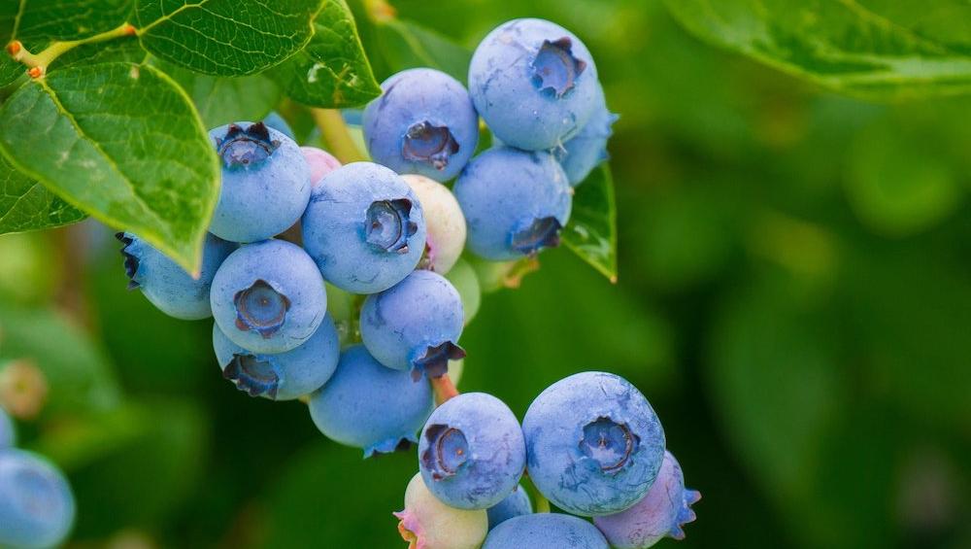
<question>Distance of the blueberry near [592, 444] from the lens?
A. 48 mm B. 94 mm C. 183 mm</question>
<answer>C. 183 mm</answer>
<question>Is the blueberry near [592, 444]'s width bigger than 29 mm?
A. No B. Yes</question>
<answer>A. No</answer>
